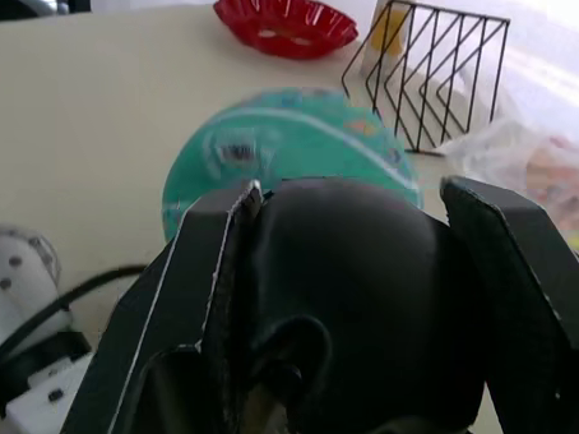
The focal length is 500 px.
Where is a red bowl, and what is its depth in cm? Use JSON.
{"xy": [281, 24], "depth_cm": 91.7}
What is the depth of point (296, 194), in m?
0.080
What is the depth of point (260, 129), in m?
0.282
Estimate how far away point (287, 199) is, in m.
0.079
